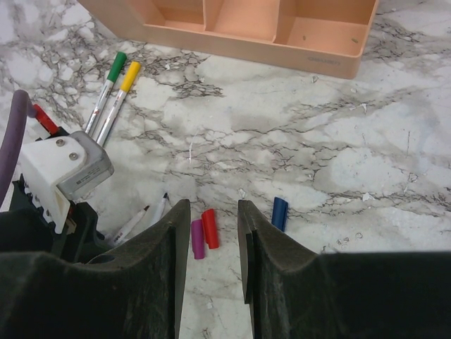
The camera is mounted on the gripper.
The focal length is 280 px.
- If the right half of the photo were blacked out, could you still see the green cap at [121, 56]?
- yes
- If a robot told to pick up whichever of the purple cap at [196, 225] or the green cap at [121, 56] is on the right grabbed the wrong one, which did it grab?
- the green cap
